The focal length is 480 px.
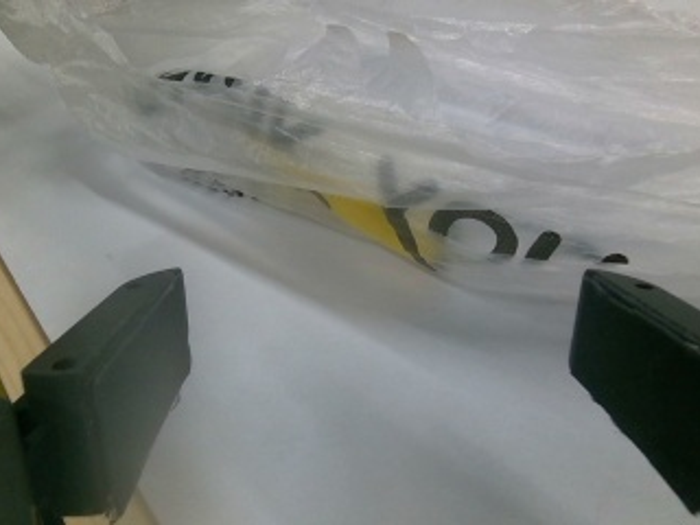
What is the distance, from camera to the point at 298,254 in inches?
7.85

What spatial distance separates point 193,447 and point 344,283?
0.258 feet

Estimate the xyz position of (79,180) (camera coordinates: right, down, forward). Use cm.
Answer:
(-15.0, -4.5, 25.8)

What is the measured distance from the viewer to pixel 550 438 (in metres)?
0.138

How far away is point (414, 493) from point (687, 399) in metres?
0.085

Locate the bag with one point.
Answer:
[442,121]

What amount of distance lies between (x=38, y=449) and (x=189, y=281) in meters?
0.137

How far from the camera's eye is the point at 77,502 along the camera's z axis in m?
0.066

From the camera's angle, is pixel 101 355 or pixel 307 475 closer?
pixel 101 355

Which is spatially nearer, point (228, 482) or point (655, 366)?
point (655, 366)

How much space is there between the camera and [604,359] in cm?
8.2

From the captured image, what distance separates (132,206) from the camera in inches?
9.27

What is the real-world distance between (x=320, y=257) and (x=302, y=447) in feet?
0.259

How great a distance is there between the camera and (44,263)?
0.213 m

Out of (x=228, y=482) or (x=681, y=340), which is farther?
(x=228, y=482)

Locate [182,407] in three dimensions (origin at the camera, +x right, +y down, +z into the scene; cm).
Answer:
(-5.6, 4.9, 15.7)

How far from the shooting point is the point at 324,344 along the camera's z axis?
0.168m

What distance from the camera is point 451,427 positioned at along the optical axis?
0.143 meters
